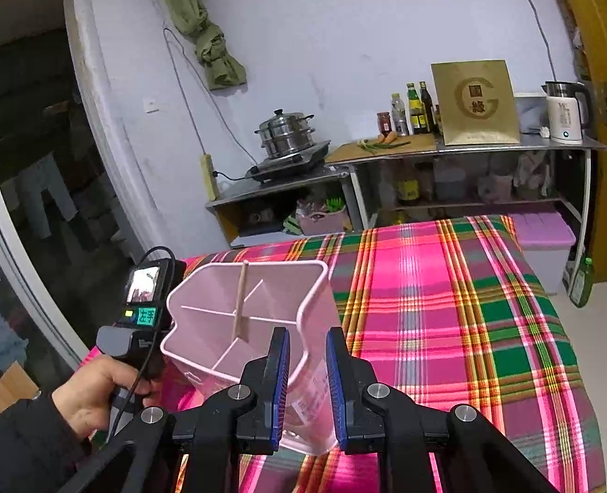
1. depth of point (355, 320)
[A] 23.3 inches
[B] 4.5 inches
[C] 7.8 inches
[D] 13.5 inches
[D] 13.5 inches
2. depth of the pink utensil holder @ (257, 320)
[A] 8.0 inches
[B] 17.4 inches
[A] 8.0 inches
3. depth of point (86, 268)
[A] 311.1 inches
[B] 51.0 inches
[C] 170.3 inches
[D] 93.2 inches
[D] 93.2 inches
